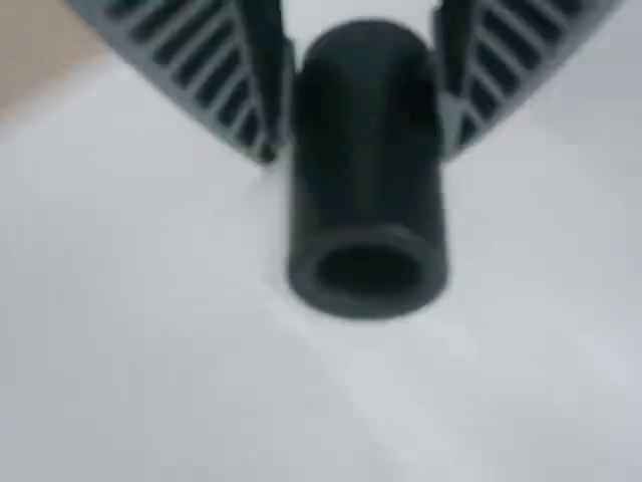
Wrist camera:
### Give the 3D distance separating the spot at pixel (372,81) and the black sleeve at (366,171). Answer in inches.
0.8

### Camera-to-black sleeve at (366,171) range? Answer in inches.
3.0

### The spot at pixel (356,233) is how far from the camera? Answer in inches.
2.9

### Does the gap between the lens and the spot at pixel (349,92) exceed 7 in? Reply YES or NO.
NO

